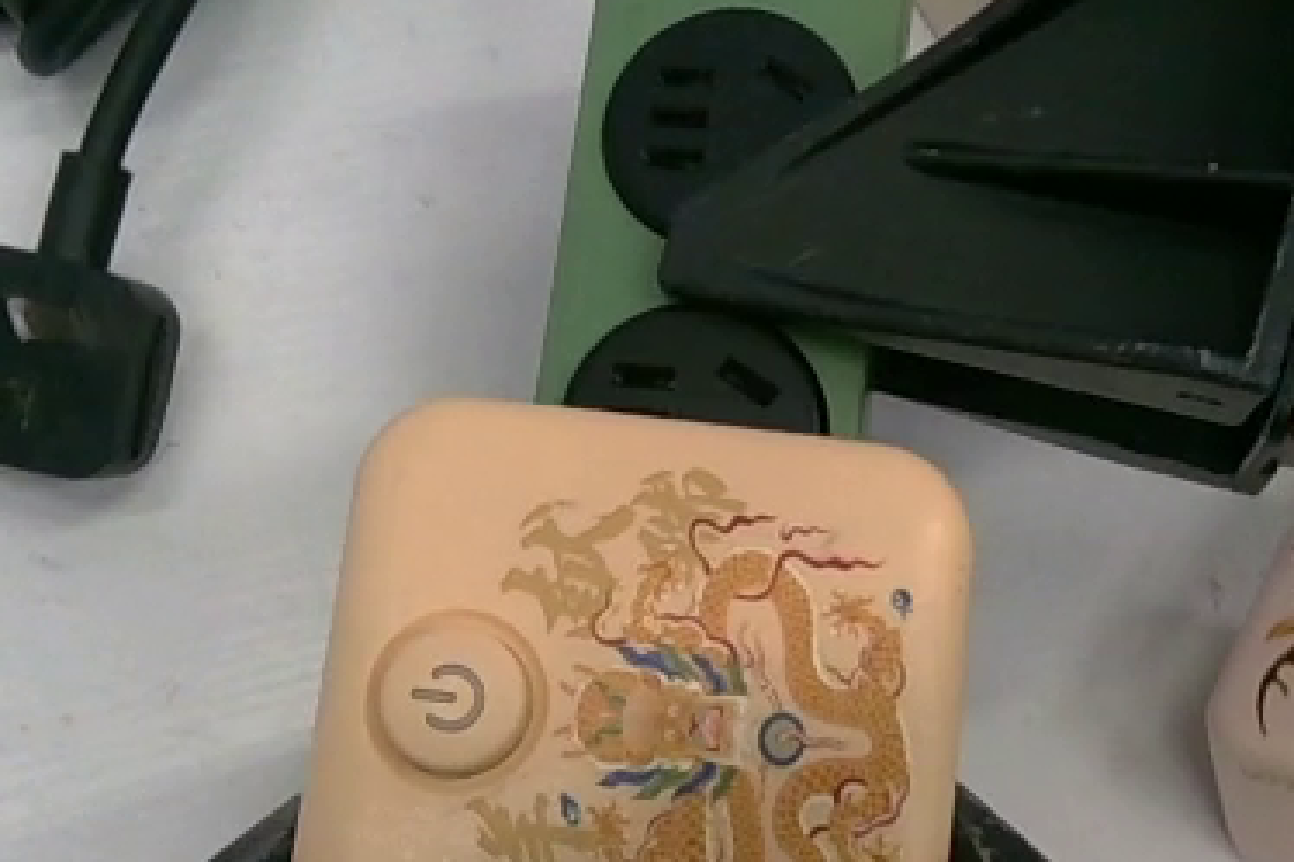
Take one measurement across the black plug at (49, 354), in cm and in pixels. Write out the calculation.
Actual size ≈ 5.4 cm
Endpoints: (41, 471), (63, 161)
Size in the image = √((63 − 41)² + (471 − 161)²) = 311 px
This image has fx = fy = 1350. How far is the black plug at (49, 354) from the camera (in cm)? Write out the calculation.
Distance from the camera = focal length × actual size ÷ size in the image = 1350 × 5.4 ÷ 311 = 23.4 cm
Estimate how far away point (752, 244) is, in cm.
17.5
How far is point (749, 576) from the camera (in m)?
0.117
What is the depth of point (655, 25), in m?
0.192
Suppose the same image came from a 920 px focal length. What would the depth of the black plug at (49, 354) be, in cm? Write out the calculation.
Distance from the camera = focal length × actual size ÷ size in the image = 920 × 5.4 ÷ 311 = 16.0 cm
